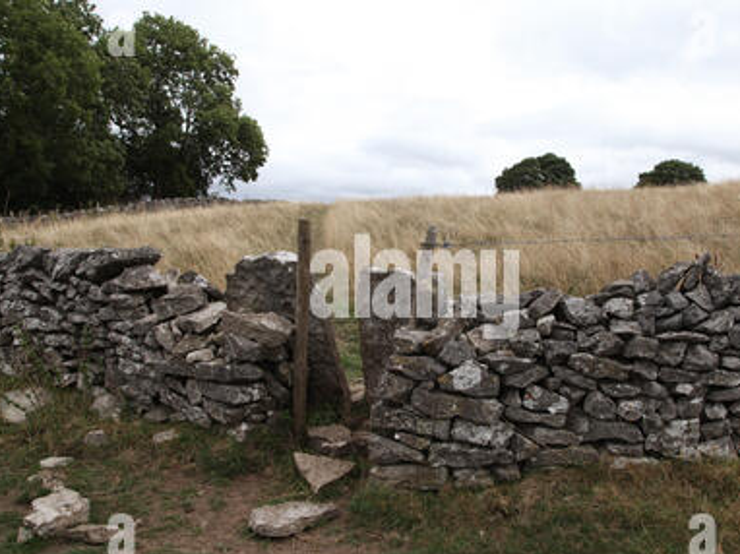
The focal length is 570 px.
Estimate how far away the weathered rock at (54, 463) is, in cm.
560.2
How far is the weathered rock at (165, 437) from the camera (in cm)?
582.4
